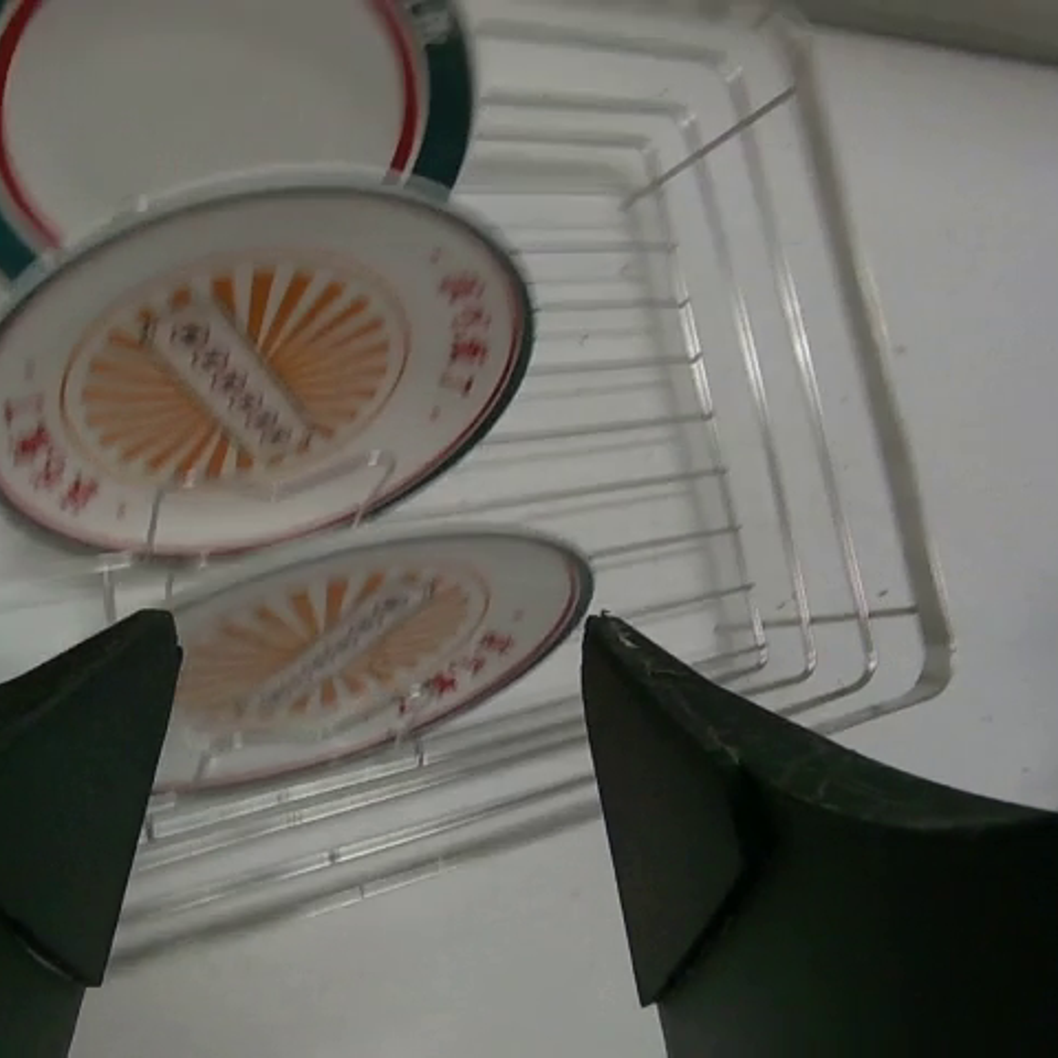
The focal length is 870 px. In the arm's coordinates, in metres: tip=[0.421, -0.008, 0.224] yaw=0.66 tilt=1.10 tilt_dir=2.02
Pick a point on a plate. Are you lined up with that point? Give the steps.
Plate: at (60, 109)
Spot straight below the gripper: (243, 658)
Error right in the picture ≈ -0.060 m
Error up in the picture ≈ 0.162 m
Picture right, in the arm's axes = (cos(yaw), sin(yaw)) = (cos(0.66), sin(0.66)) = (0.790, 0.613)
Picture up, in the arm's axes = (-sin(yaw), cos(yaw)) = (-0.613, 0.790)
Move = error right × picture right + error up × picture up = -0.060 × (0.790, 0.613) + 0.162 × (-0.613, 0.790) = (-0.147, 0.091) m
New position = tip + move = (0.421, -0.008) + (-0.147, 0.091) = (0.274, 0.083) m
Length of the move = √((-0.147)² + 0.091²) = 0.173 m
Lined up (within 0.02 m)? 0.173 ≥ 0.02, so no
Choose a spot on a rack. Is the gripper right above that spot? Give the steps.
Rack: at (757, 534)
Spot straight below the gripper: (243, 658)
Error right in the picture ≈ 0.299 m
Error up in the picture ≈ 0.074 m
Picture right, in the arm's axes = (cos(yaw), sin(yaw)) = (cos(0.66), sin(0.66)) = (0.790, 0.613)
Picture up, in the arm's axes = (-sin(yaw), cos(yaw)) = (-0.613, 0.790)
Move = error right × picture right + error up × picture up = 0.299 × (0.790, 0.613) + 0.074 × (-0.613, 0.790) = (0.191, 0.242) m
New position = tip + move = (0.421, -0.008) + (0.191, 0.242) = (0.612, 0.234) m
Length of the move = √(0.191² + 0.242²) = 0.308 m
Lined up (within 0.02 m)? 0.308 ≥ 0.02, so no
